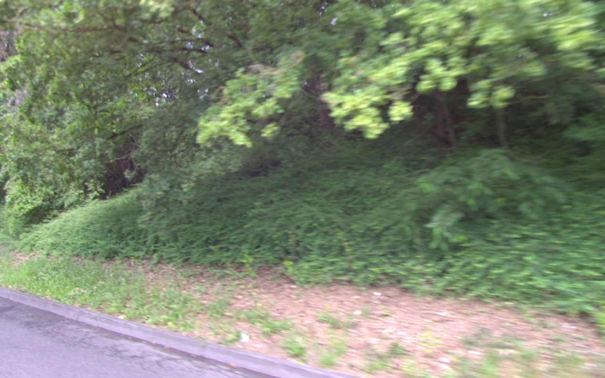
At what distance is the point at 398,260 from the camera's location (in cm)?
593

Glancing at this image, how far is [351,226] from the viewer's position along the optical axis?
21.7 ft

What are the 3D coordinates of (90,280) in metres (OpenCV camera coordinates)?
(-3.98, 1.66, 8.50)

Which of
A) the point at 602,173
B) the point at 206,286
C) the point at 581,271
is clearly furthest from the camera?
the point at 206,286

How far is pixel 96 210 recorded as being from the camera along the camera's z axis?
39.3 feet

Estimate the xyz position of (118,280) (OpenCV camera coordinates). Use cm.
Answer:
(-329, 159, 811)

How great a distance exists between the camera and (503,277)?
5083 millimetres

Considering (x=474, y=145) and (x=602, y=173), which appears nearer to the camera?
(x=602, y=173)

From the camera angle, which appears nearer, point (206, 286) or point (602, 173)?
point (602, 173)

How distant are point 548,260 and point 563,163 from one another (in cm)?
225

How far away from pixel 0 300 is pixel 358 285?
24.5ft

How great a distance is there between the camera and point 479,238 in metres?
5.43

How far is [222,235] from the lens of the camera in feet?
26.2

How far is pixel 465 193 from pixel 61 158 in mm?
7731

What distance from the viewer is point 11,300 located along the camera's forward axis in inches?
340

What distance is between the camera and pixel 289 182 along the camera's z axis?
8711 mm

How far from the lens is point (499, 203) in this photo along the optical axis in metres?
5.61

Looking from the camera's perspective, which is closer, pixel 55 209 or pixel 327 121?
pixel 327 121

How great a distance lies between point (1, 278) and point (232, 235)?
6.01 meters

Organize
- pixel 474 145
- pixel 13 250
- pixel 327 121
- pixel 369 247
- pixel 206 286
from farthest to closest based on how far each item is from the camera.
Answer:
pixel 13 250 > pixel 327 121 > pixel 474 145 > pixel 206 286 > pixel 369 247

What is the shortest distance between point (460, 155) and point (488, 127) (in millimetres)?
902

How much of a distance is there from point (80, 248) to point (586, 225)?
9778mm

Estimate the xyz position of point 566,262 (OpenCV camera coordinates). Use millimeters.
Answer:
(2635, 720, 4903)
